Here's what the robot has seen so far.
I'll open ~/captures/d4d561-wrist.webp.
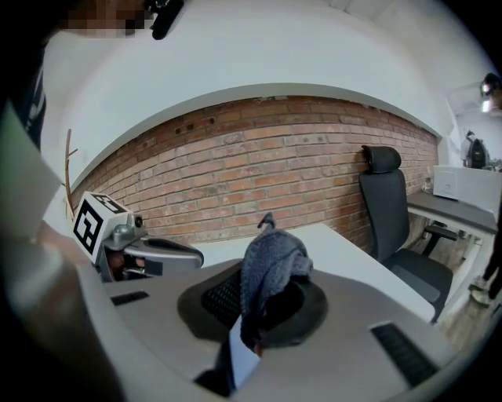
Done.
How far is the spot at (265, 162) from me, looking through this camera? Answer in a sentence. The spot at (265, 162) has a depth from the camera of 55 centimetres.
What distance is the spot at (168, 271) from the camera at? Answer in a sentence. From where the picture was taken, the spot at (168, 271) is about 12 centimetres away.
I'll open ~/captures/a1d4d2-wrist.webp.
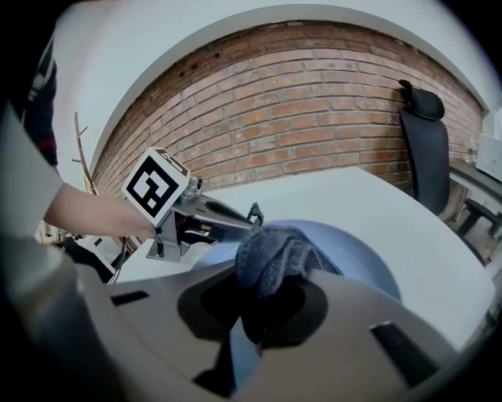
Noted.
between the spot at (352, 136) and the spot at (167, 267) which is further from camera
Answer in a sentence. Comparing the spot at (167, 267) and the spot at (352, 136), the more distant object is the spot at (352, 136).
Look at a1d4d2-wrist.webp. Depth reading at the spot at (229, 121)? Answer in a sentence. The estimated depth of the spot at (229, 121) from the camera is 44 centimetres.
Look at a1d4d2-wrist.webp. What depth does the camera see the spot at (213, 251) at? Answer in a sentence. The z-distance from the camera to the spot at (213, 251) is 18 centimetres.
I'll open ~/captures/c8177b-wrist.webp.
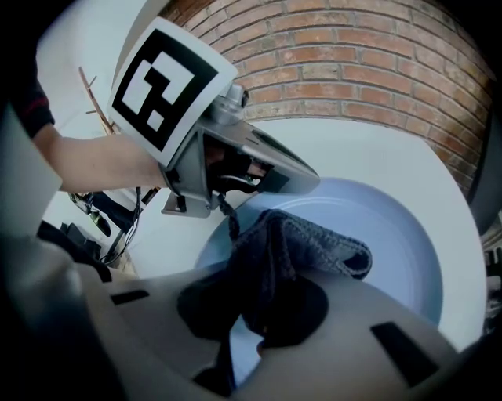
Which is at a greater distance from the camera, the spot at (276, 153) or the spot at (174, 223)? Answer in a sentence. Between the spot at (276, 153) and the spot at (174, 223), the greater distance from the camera belongs to the spot at (174, 223).
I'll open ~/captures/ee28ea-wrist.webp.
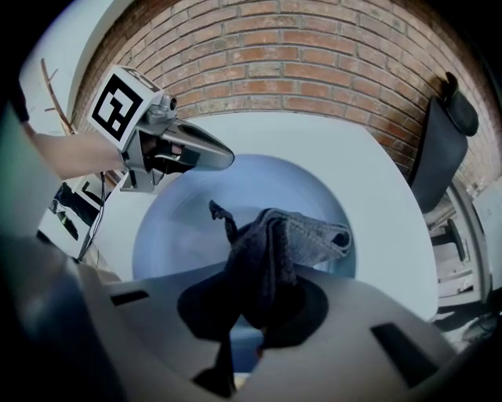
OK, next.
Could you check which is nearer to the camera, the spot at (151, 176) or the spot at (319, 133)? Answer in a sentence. Of the spot at (151, 176) and the spot at (319, 133), the camera is closer to the spot at (151, 176).
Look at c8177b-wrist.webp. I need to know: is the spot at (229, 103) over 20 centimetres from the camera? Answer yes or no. No.
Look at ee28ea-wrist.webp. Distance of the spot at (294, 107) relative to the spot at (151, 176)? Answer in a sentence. Taking depth into account, the spot at (151, 176) and the spot at (294, 107) are 49 centimetres apart.
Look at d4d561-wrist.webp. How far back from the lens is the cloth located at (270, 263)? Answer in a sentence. Along the camera's viewing axis, the cloth located at (270, 263) is 7 centimetres out.
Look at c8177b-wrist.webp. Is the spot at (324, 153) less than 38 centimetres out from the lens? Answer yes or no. Yes.
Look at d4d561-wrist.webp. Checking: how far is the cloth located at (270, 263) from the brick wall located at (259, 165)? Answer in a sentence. The 3D distance between the cloth located at (270, 263) and the brick wall located at (259, 165) comes to 52 centimetres.
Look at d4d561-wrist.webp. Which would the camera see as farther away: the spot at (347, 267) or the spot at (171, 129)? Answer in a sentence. In terms of distance to the camera, between the spot at (347, 267) and the spot at (171, 129) the larger belongs to the spot at (171, 129).
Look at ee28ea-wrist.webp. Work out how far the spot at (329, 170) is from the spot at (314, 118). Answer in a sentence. A straight line from the spot at (329, 170) to the spot at (314, 118) would be 28 centimetres long.
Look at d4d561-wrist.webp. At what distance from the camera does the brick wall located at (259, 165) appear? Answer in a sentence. From the look of it, the brick wall located at (259, 165) is 55 centimetres from the camera.
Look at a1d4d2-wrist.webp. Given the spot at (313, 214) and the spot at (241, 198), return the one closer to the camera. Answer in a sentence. Depth-wise, of the spot at (313, 214) and the spot at (241, 198), the nearer is the spot at (313, 214).
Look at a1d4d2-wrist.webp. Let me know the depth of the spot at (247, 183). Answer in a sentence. In camera coordinates, the spot at (247, 183) has a depth of 56 centimetres.
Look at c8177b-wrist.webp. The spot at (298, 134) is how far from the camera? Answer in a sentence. From the lens, the spot at (298, 134) is about 30 centimetres away.
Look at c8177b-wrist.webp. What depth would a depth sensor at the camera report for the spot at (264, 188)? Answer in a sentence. The spot at (264, 188) appears at a camera distance of 10 centimetres.
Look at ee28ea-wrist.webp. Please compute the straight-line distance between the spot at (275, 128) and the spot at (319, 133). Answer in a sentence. Between the spot at (275, 128) and the spot at (319, 133), the distance is 13 centimetres.
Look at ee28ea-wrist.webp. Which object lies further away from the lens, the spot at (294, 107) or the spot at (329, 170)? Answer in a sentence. Of the two, the spot at (294, 107) and the spot at (329, 170), the farther is the spot at (294, 107).
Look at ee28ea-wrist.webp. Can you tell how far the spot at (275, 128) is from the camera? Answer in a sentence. Seen from the camera, the spot at (275, 128) lies at a depth of 32 centimetres.
